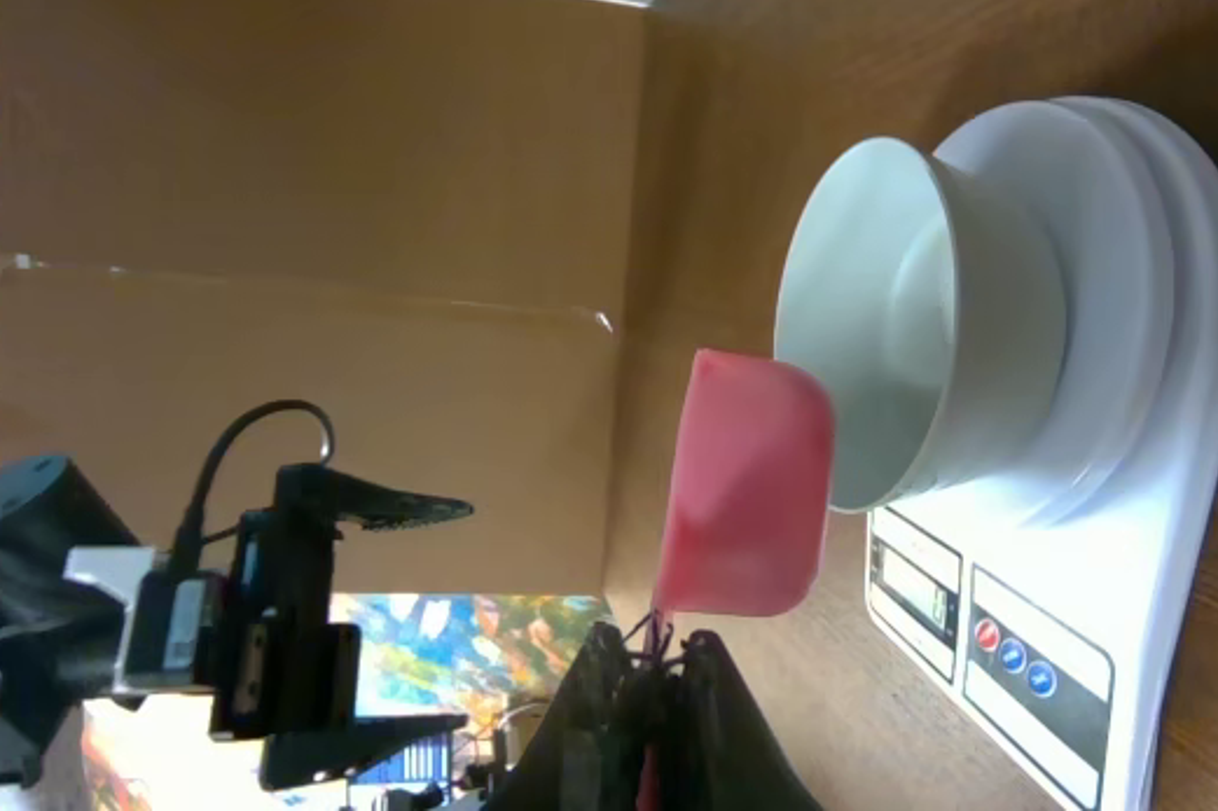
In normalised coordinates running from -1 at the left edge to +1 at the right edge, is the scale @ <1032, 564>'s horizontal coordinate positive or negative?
positive
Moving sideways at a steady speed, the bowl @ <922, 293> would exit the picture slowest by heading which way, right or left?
left
